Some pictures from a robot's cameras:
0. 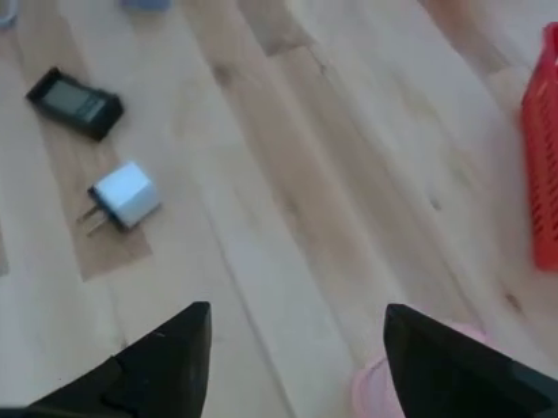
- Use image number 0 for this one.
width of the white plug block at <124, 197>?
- 34 mm
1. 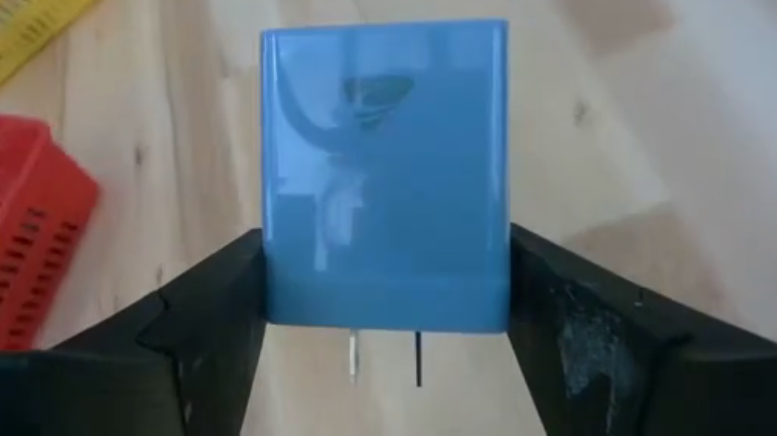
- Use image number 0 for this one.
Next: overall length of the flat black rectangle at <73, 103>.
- 67 mm
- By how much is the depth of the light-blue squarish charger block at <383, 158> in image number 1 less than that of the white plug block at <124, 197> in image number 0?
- 181 mm
